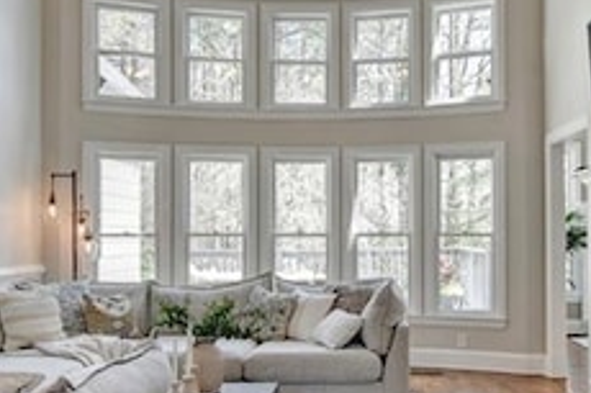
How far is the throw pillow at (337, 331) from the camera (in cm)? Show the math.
Opposite edges: (314, 329), (361, 328)
Real span ≈ 33.5 cm
Span in pixels = √((361 - 314)² + (329 - 328)²) = 47 px
Focal length ≈ 800 px
Distance from the camera = focal length × real span / span in pixels = 800 × 33.5 / 47 = 570.2 cm
